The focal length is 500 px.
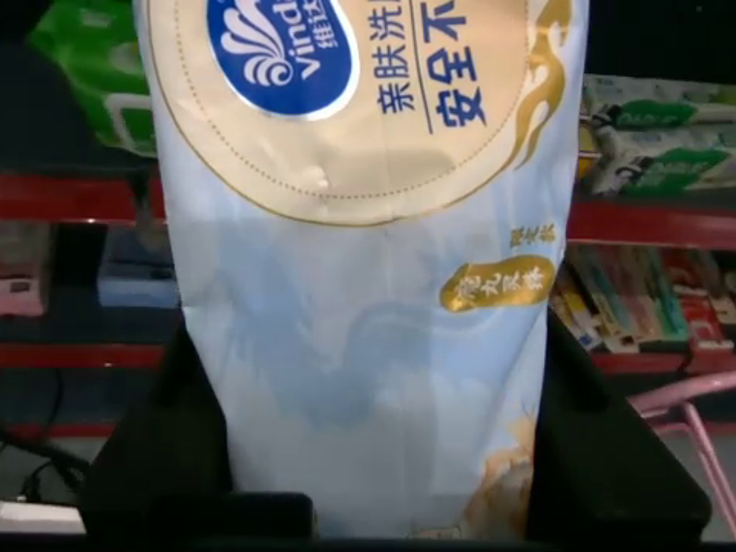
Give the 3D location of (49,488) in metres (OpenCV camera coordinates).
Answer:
(-0.689, 0.460, 1.021)

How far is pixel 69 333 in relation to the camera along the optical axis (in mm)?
722

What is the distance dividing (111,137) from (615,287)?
850 millimetres

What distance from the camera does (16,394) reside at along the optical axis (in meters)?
1.011

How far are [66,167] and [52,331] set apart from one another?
45.1cm

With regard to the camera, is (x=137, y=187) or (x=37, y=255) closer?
(x=137, y=187)

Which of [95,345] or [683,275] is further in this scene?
[683,275]

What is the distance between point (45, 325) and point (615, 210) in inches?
30.01

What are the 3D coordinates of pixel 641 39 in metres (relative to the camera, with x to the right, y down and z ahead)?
(0.305, -0.267, 0.598)

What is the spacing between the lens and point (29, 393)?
3.335ft

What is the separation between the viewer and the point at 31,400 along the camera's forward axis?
3.327ft

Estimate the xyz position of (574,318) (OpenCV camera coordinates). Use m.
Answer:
(0.342, 0.072, 0.886)

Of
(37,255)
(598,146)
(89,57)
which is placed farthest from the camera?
(37,255)

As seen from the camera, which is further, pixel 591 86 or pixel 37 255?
pixel 37 255

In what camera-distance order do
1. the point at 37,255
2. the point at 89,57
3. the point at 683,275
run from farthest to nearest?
the point at 683,275 → the point at 37,255 → the point at 89,57

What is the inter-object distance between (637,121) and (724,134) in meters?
0.082

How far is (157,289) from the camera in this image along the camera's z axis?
741 millimetres

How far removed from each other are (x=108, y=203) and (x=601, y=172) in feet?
1.372

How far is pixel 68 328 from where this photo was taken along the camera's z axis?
724 millimetres

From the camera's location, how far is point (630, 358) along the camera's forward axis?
908 millimetres

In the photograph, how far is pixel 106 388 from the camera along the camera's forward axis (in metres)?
1.058

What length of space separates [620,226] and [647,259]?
21.75 inches

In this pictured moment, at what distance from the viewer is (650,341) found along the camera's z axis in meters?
0.906
